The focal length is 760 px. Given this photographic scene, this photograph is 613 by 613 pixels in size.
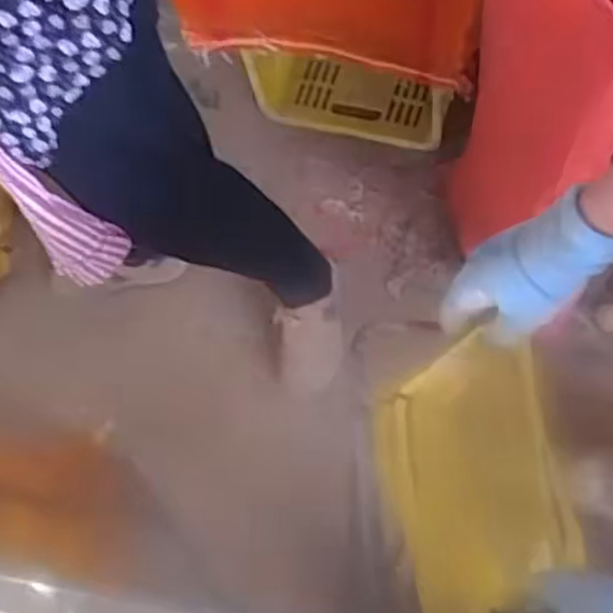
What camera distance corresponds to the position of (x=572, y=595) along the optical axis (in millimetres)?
457

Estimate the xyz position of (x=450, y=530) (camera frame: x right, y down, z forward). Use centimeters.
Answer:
(10.2, 15.7, 52.3)

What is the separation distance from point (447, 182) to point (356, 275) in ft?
0.779

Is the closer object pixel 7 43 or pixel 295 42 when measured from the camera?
pixel 7 43

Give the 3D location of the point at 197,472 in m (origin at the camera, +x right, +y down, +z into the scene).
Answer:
(-0.180, 0.281, 1.304)

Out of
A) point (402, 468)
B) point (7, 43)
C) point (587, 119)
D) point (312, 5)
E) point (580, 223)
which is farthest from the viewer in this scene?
point (312, 5)

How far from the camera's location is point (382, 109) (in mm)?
1460

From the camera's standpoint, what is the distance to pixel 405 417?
0.554 meters

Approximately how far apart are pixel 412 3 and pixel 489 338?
2.203 ft

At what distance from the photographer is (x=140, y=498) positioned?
49.15 inches

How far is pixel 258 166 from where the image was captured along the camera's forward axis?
1412mm

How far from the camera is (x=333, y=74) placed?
1473mm

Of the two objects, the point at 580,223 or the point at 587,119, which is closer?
the point at 580,223

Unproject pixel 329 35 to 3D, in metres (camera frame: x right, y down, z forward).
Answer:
(0.038, -0.410, 1.171)

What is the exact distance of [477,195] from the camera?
1194 mm

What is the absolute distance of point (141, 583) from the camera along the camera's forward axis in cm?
114.3

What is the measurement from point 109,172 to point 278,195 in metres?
0.557

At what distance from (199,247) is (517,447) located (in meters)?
0.571

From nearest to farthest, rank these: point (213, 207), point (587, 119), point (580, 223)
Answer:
point (580, 223) → point (587, 119) → point (213, 207)

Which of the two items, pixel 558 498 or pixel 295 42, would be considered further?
pixel 295 42

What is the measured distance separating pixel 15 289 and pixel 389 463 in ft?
3.709

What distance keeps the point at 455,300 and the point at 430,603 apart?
0.208 m

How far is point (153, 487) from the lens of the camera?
4.169 feet
